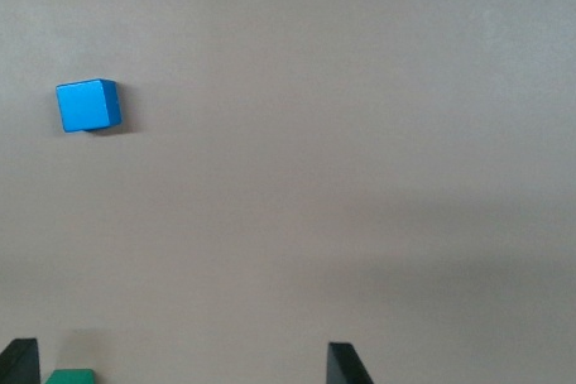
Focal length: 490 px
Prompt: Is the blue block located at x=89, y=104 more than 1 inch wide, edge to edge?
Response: Yes

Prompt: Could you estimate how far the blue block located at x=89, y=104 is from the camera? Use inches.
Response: About 19.7 inches.

